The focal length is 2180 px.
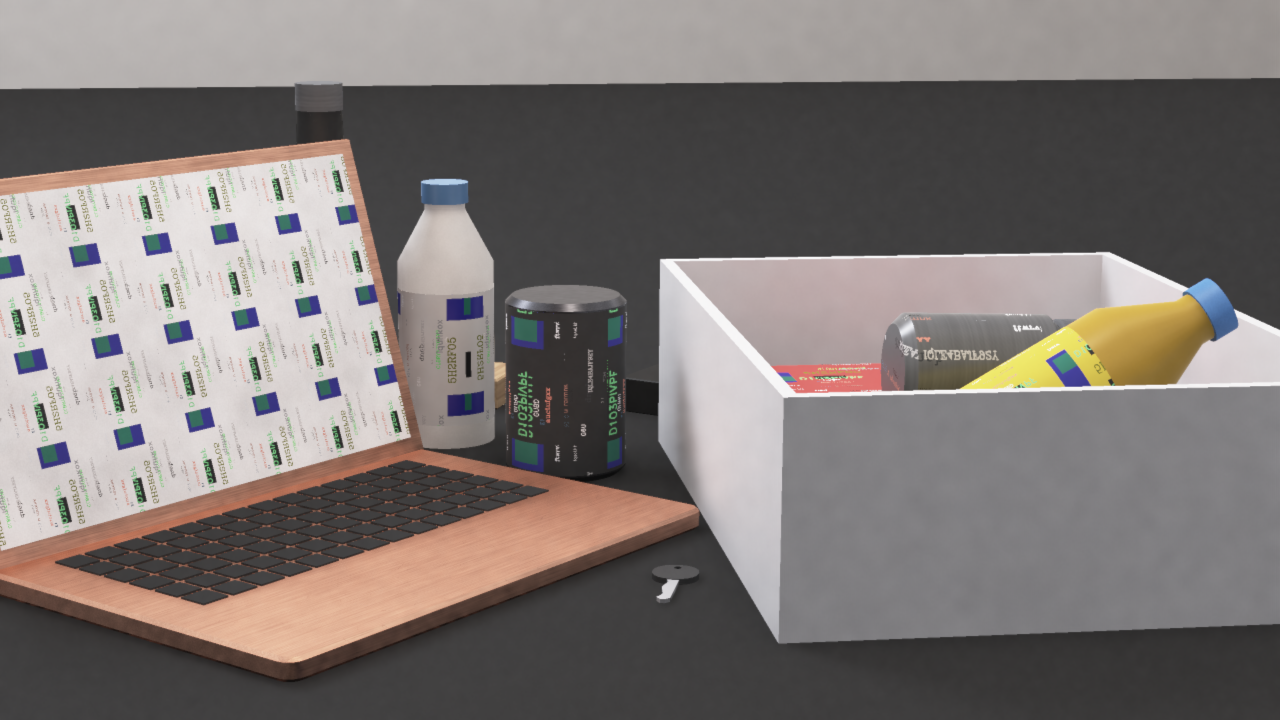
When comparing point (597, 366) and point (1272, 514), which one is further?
point (597, 366)

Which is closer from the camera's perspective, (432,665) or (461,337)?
(432,665)

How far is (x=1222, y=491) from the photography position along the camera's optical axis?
1.049m

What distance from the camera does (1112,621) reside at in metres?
1.055

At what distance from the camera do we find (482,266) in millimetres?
1385

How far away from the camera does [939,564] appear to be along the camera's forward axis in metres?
1.037

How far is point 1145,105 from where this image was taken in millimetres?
3833

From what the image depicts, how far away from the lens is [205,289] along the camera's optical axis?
1.234m

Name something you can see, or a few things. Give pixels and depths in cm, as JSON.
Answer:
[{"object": "bottle", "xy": [448, 321], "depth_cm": 138.0}, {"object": "key", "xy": [673, 579], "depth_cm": 112.1}]

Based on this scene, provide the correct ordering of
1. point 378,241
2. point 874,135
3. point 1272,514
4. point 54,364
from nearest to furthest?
point 1272,514 → point 54,364 → point 378,241 → point 874,135

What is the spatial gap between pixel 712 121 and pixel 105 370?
239.6cm

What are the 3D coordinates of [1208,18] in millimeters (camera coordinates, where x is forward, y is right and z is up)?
(4414, 1153, 693)

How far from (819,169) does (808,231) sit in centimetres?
55.9

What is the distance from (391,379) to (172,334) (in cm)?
16.8

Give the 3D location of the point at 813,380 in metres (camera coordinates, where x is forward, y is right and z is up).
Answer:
(1.312, 0.105, -0.012)

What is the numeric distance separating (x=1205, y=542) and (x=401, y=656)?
390 mm

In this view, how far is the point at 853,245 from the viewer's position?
7.348 ft

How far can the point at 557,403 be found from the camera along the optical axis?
4.275 feet
